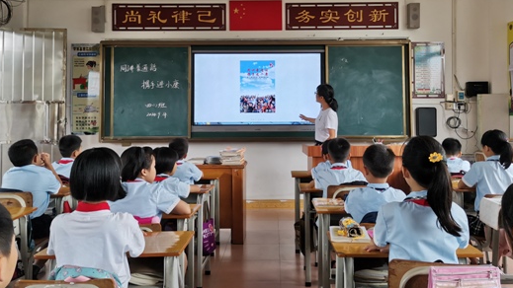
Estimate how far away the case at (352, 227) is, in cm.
211.1
